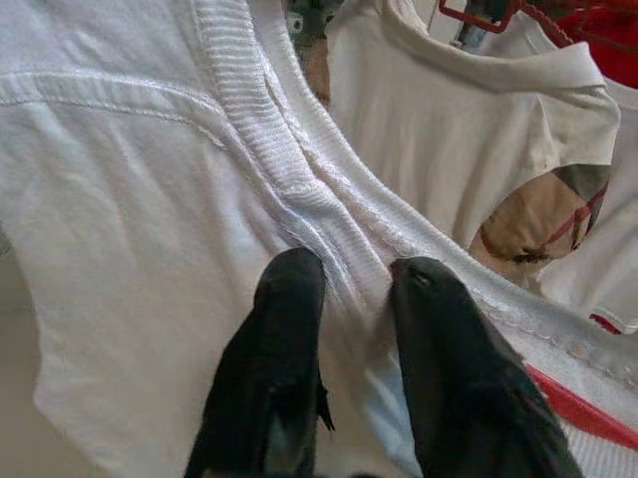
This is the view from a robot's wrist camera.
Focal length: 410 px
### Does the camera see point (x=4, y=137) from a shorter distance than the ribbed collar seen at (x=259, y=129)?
no

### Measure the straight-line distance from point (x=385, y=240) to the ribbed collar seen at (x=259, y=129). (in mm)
43 mm

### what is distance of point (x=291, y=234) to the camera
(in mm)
109 mm

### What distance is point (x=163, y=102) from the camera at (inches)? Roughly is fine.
5 in

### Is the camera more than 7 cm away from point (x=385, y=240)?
yes

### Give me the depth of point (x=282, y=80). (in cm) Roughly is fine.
11 cm

